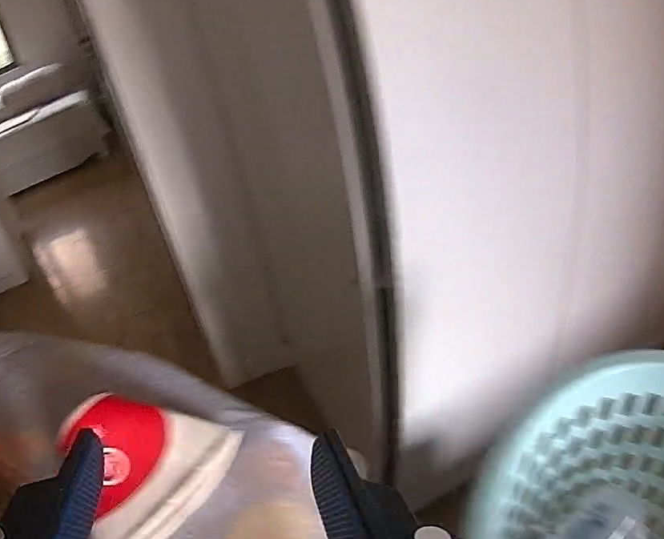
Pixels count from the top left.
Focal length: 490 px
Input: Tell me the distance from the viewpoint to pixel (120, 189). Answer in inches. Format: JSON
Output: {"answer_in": 108.9}
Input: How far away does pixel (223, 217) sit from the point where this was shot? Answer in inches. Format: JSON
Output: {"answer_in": 42.3}
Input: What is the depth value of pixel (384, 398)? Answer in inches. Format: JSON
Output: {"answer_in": 27.6}
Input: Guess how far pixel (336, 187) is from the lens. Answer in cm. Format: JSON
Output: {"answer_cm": 56.3}
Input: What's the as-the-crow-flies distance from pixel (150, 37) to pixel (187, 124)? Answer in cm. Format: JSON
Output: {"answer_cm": 19.8}
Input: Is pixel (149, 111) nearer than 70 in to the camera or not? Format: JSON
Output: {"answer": true}
